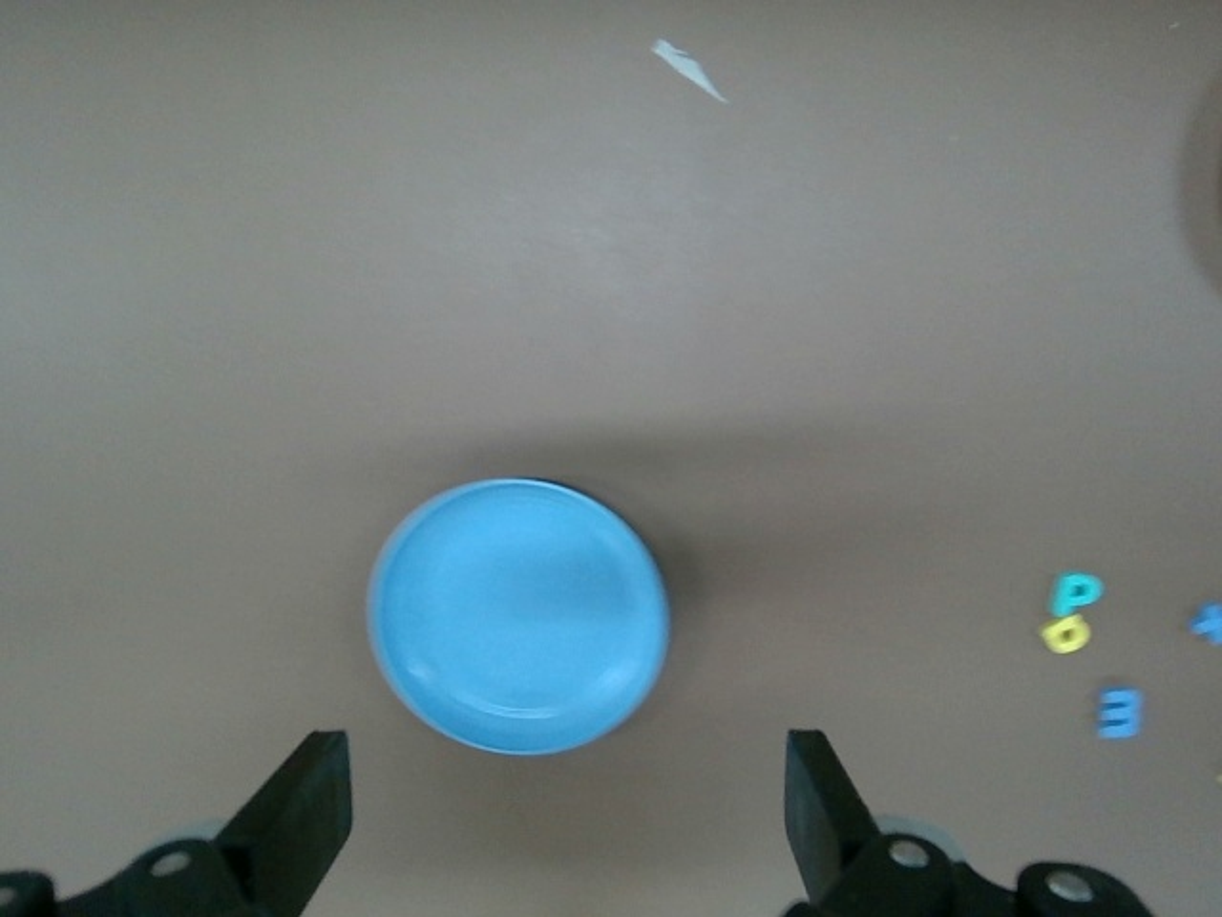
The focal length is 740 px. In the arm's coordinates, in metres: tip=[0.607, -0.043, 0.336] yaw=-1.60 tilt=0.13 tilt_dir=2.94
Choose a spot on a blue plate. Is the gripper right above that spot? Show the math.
Blue plate: pixel (520, 616)
Spot straight below the gripper: (612, 448)
Gap right in the picture ≈ -0.067 m
Gap up in the picture ≈ -0.115 m
Picture right, in the arm's axes = (cos(yaw), sin(yaw)) = (cos(-1.60), sin(-1.60)) = (-0.029, -1.000)
Picture up, in the arm's axes = (-sin(yaw), cos(yaw)) = (1.000, -0.029)
Move = gap right * picture right + gap up * picture up = -0.067 * (-0.029, -1.000) + (-0.115) * (1.000, -0.029) = (-0.113, 0.070) m
Goal = tip + move = (0.607, -0.043) + (-0.113, 0.070) = (0.494, 0.027) m
Distance to move = sqrt((-0.113)^2 + 0.070^2) = 0.133 m
Lined up (within 0.02 m)? 0.133 >= 0.02, so no
